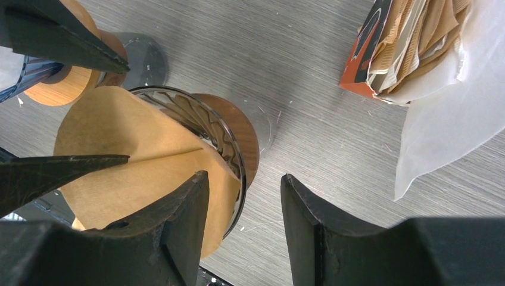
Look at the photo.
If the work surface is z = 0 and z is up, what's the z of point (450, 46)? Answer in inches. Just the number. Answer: 6.2
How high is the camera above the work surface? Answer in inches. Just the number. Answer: 13.3
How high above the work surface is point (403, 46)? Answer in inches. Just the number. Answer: 5.5
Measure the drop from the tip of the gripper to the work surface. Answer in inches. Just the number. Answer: 7.8
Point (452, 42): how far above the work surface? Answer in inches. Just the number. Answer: 6.3
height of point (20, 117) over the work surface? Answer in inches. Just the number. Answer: 0.0
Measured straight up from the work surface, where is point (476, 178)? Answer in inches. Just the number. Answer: 0.0
